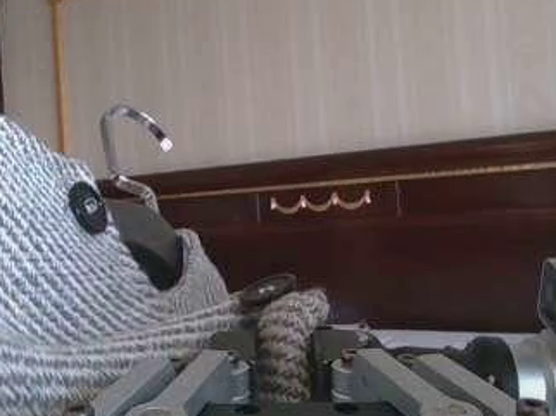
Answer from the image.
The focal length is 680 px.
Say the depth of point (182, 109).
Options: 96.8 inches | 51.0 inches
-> 96.8 inches
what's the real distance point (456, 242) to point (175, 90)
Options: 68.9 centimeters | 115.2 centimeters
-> 115.2 centimeters
